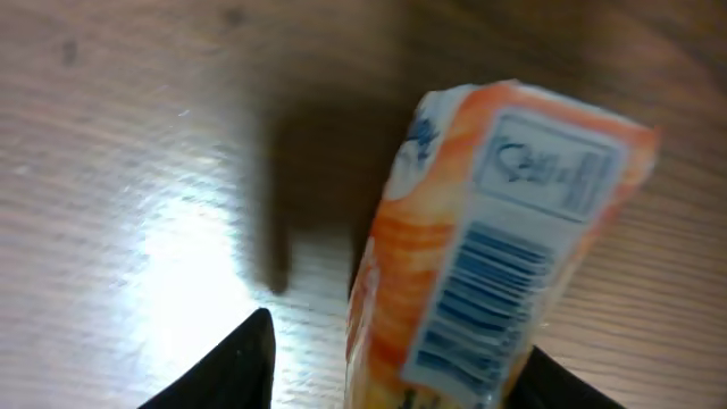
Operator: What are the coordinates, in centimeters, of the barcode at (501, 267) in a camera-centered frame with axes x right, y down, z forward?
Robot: 2.1, 1.0, 5.4
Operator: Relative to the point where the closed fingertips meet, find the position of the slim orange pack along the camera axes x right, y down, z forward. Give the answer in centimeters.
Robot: 2.3, -4.0, -4.3
